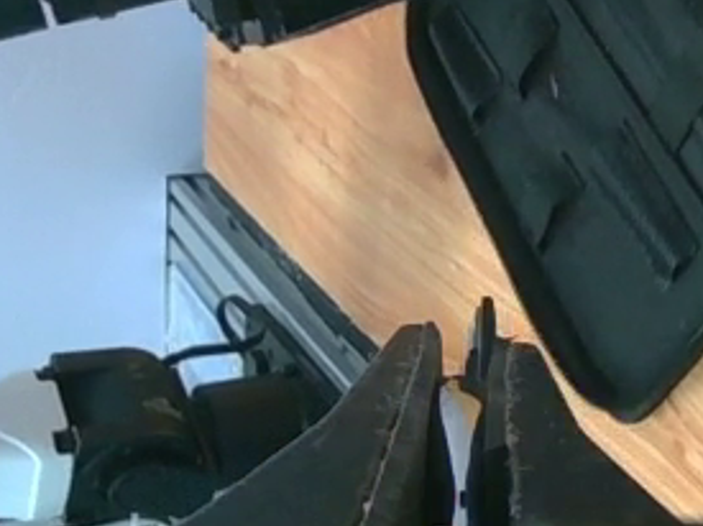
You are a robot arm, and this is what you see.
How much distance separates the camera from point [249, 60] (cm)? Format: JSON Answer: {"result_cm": 71.5}
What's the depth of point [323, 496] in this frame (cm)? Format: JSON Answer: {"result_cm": 9.1}
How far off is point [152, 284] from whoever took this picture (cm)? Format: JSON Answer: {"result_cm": 94.9}
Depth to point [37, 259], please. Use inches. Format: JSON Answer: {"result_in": 35.5}
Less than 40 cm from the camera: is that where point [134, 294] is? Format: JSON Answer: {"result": false}
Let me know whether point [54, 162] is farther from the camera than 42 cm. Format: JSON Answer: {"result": true}
